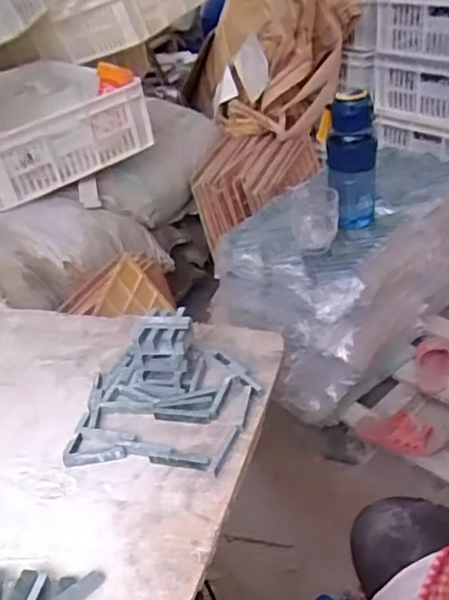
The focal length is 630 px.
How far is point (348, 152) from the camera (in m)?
1.03
